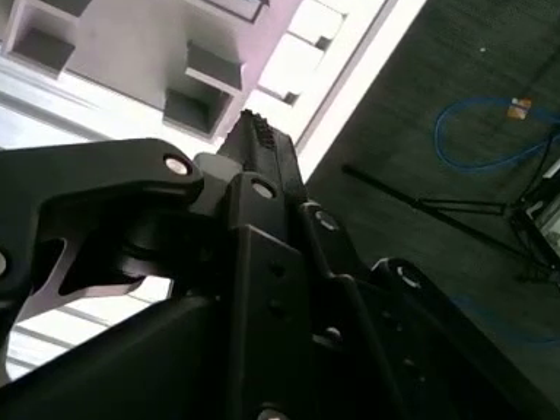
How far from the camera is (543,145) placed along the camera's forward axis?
55.96 inches

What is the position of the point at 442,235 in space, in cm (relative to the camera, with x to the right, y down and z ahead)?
(41.3, 6.4, 154.1)

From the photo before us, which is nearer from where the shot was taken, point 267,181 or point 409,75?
point 267,181

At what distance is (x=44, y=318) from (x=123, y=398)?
43.3 centimetres

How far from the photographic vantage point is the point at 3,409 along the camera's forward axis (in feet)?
0.20

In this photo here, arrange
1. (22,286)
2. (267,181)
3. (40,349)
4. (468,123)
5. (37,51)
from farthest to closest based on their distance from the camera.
(468,123) > (40,349) > (37,51) > (267,181) > (22,286)

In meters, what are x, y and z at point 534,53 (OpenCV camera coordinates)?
(0.542, -0.337, 1.286)

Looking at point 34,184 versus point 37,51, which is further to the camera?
point 37,51

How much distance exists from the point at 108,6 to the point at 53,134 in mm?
99

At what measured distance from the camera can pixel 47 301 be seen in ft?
0.33

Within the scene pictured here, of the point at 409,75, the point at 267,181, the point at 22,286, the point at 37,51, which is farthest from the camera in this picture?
the point at 409,75

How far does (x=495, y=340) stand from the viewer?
5.869ft

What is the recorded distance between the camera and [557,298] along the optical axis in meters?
1.70

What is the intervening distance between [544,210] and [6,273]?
1.47m

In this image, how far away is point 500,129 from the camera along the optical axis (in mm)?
1387

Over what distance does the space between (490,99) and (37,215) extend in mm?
1378

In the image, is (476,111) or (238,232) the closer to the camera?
(238,232)

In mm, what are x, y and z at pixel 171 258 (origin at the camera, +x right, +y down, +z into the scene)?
(-22, 10, 113)

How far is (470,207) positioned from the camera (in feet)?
4.88

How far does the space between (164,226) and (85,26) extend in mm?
255

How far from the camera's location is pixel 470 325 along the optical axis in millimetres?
123

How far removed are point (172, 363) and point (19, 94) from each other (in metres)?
0.33

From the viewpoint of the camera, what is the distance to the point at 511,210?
1.34m
